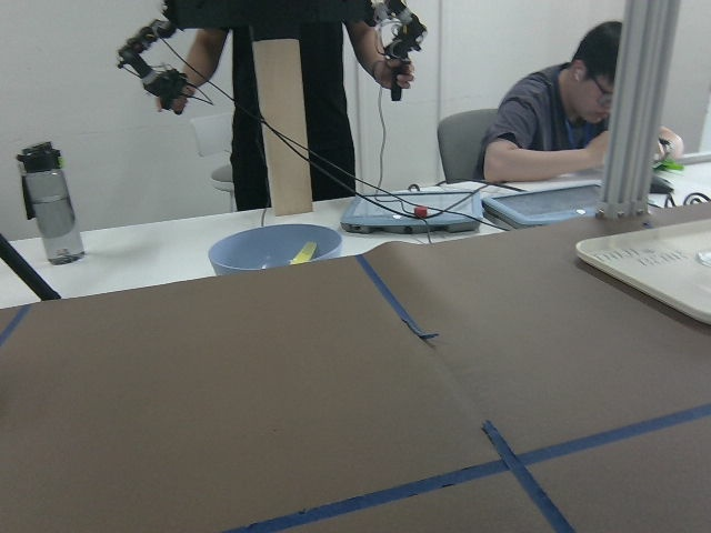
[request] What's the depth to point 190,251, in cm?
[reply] approximately 98.8 centimetres
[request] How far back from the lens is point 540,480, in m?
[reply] approximately 0.306 metres
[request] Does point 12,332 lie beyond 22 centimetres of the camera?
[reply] yep
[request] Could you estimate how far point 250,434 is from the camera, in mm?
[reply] approximately 369 millimetres
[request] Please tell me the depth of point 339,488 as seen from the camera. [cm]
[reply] approximately 31.8 centimetres
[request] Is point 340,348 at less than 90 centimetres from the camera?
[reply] yep
